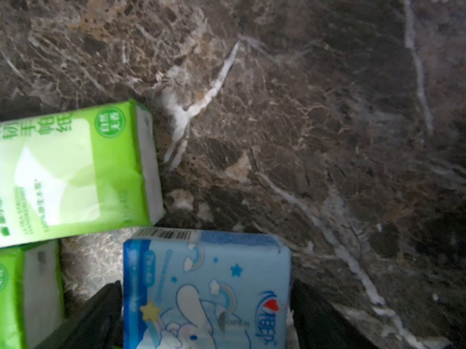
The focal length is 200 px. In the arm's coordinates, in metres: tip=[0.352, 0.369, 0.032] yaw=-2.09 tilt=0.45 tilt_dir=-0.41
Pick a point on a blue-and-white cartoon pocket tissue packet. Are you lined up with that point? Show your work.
Blue-and-white cartoon pocket tissue packet: at (207, 282)
Spot straight below the gripper: (205, 290)
Gap right in the picture ≈ 0.001 m
Gap up in the picture ≈ 0.012 m
Picture right, in the arm's axes = (cos(yaw), sin(yaw)) = (cos(-2.09), sin(-2.09)) = (-0.496, -0.868)
Picture up, in the arm's axes = (-sin(yaw), cos(yaw)) = (0.868, -0.496)
Move = gap right * picture right + gap up * picture up = 0.001 * (-0.496, -0.868) + 0.012 * (0.868, -0.496) = (0.010, -0.007) m
Goal = tip + move = (0.352, 0.369) + (0.010, -0.007) = (0.362, 0.362) m
Length of the move = sqrt(0.010^2 + (-0.007)^2) = 0.012 m
Lined up (within 0.02 m)? 0.012 < 0.02, so yes
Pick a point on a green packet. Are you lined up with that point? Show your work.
Green packet: at (68, 169)
Spot straight below the gripper: (205, 290)
Gap right in the picture ≈ -0.056 m
Gap up in the picture ≈ 0.054 m
Picture right, in the arm's axes = (cos(yaw), sin(yaw)) = (cos(-2.09), sin(-2.09)) = (-0.496, -0.868)
Picture up, in the arm's axes = (-sin(yaw), cos(yaw)) = (0.868, -0.496)
Move = gap right * picture right + gap up * picture up = -0.056 * (-0.496, -0.868) + 0.054 * (0.868, -0.496) = (0.075, 0.022) m
Goal = tip + move = (0.352, 0.369) + (0.075, 0.022) = (0.427, 0.391) m
Length of the move = sqrt(0.075^2 + 0.022^2) = 0.078 m
Lined up (within 0.02 m)? 0.078 >= 0.02, so no
